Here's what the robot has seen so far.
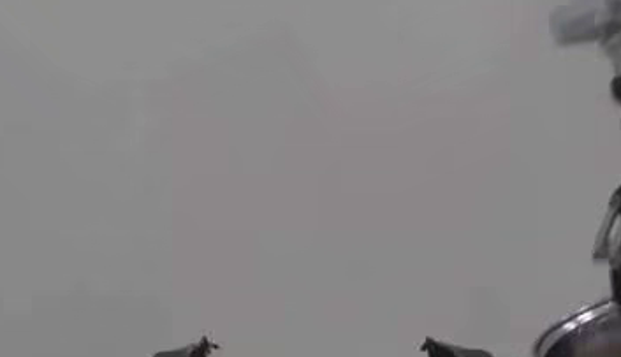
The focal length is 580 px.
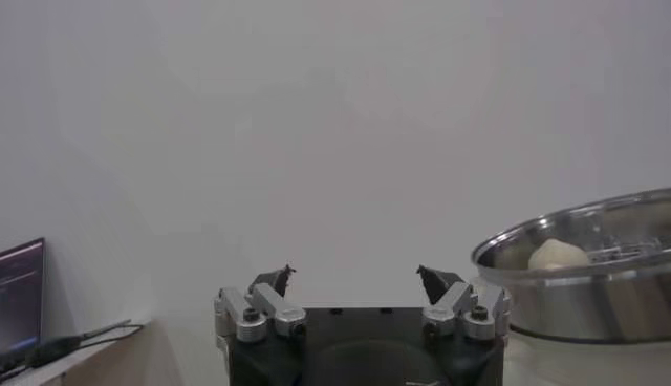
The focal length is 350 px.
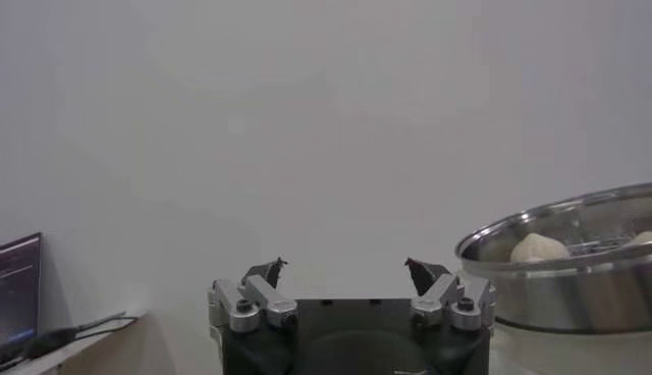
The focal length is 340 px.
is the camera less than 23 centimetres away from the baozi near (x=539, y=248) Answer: no
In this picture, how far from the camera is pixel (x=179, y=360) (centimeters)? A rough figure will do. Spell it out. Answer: seventy-four centimetres
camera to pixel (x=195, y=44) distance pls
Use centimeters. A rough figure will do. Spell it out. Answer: seventy-two centimetres
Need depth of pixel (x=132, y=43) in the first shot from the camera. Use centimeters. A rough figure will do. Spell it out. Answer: seventy-two centimetres
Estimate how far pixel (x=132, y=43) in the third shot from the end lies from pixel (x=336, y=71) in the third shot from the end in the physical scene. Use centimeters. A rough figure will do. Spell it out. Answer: twenty-five centimetres
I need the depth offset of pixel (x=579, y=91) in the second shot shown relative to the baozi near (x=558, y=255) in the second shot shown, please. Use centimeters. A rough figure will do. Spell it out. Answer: twenty-five centimetres
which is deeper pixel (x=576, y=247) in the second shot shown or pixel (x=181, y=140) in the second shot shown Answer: pixel (x=181, y=140) in the second shot shown
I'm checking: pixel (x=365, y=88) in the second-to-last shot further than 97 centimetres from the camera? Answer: no
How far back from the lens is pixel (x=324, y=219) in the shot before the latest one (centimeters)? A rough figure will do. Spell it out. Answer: seventy-two centimetres
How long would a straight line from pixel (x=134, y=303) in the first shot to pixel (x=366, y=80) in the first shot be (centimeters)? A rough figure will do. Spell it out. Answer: forty centimetres
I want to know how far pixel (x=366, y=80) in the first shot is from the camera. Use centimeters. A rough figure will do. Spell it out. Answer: seventy-two centimetres
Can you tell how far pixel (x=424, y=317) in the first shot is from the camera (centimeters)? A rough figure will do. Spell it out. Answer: seventy centimetres
